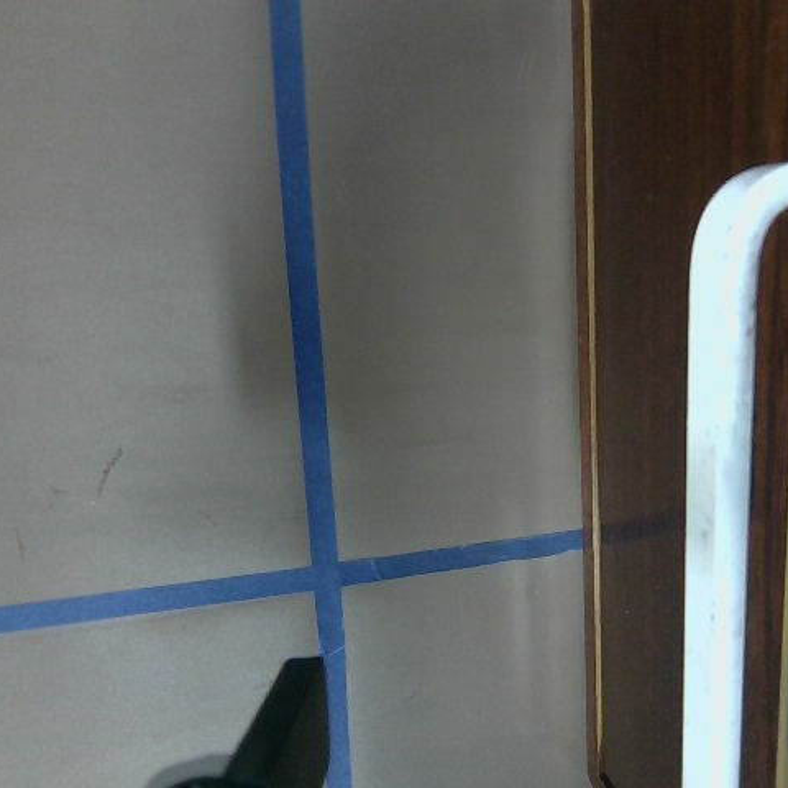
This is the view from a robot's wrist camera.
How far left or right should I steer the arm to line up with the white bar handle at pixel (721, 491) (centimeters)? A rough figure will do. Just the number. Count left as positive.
-3
